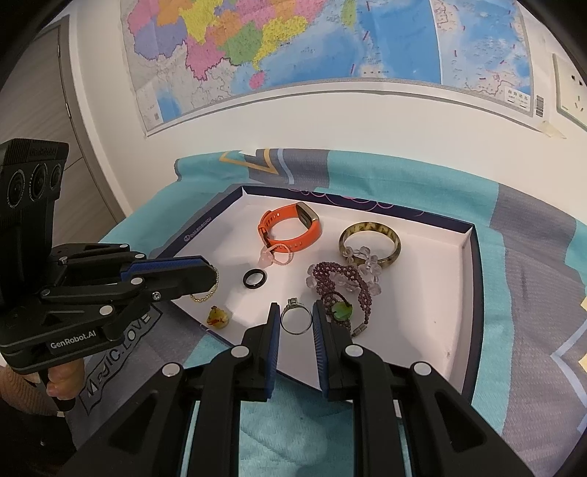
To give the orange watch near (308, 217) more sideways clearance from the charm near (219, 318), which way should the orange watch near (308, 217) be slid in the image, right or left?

right

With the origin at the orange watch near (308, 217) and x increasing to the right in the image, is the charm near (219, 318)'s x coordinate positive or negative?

negative

